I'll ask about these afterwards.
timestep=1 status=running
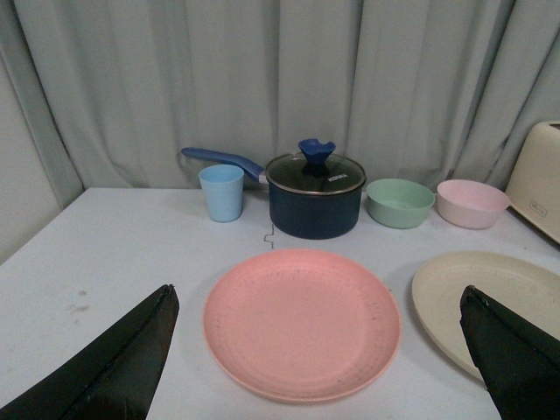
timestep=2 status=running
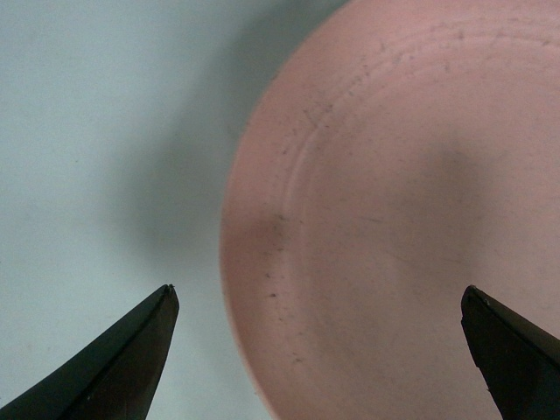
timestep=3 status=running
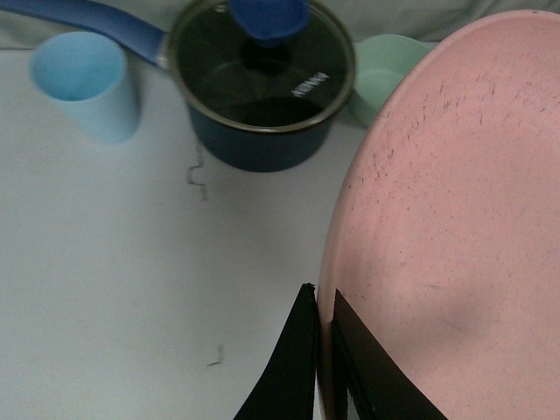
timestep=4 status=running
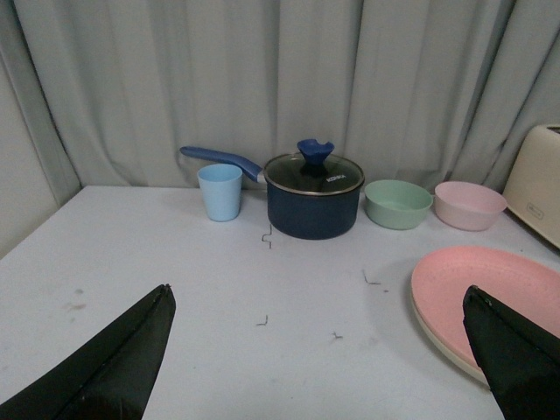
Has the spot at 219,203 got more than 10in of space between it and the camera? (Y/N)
Y.
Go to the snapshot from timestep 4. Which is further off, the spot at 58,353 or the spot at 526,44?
The spot at 526,44.
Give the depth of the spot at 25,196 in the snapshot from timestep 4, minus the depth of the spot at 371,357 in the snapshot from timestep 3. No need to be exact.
20in.
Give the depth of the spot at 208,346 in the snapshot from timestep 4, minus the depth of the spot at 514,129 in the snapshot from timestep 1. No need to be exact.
-9in.
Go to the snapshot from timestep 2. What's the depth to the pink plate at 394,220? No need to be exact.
Approx. 6in.
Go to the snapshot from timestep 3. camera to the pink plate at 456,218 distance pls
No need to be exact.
Approx. 5in.
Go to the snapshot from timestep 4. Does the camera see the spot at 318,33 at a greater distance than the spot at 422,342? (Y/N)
Y.
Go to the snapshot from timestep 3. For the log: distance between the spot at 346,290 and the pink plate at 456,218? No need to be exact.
Approx. 2in.
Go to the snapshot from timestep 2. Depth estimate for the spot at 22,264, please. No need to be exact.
Approx. 7in.
